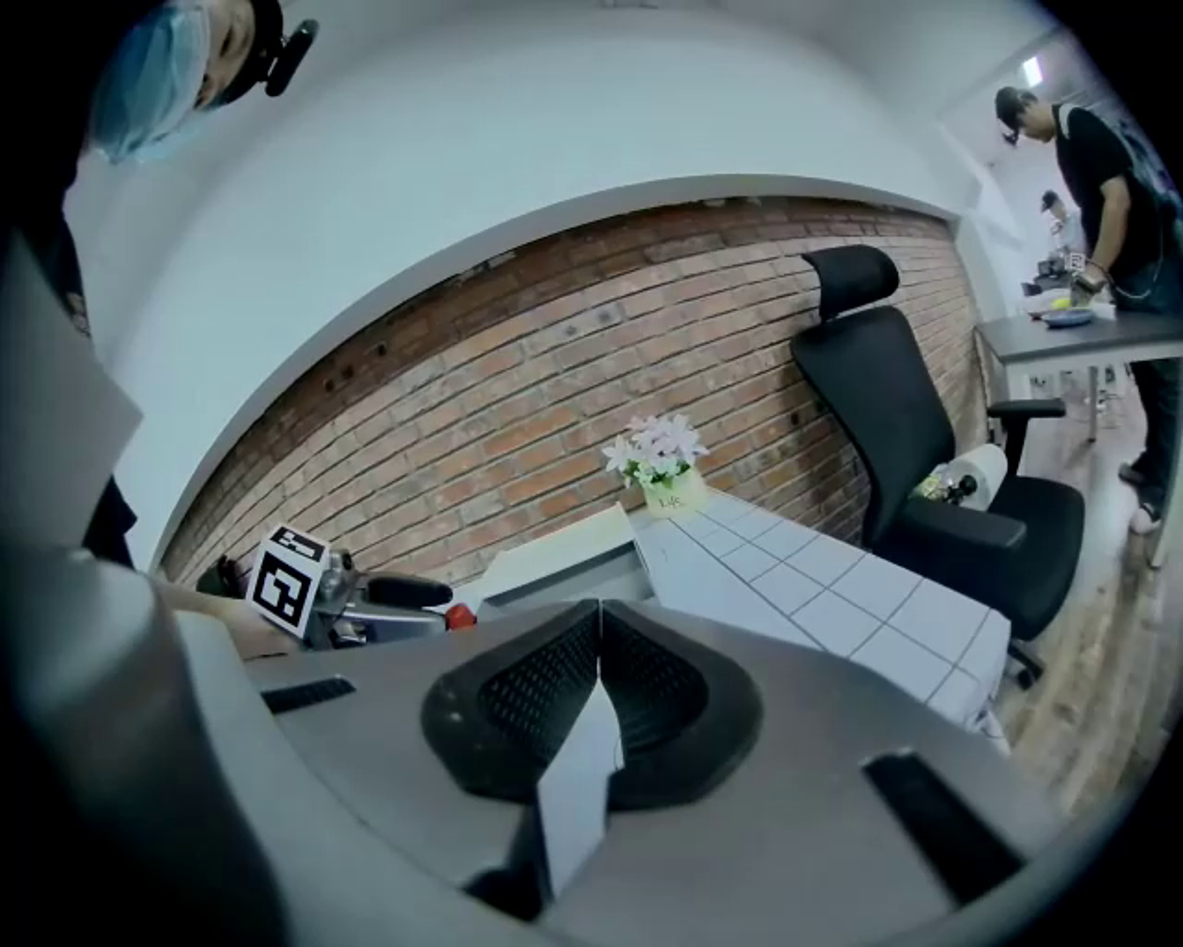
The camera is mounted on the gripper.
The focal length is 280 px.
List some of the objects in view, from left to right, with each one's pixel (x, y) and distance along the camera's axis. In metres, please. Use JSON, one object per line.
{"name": "red object", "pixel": [459, 616], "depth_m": 0.256}
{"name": "potted pink flower", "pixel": [658, 455], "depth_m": 0.465}

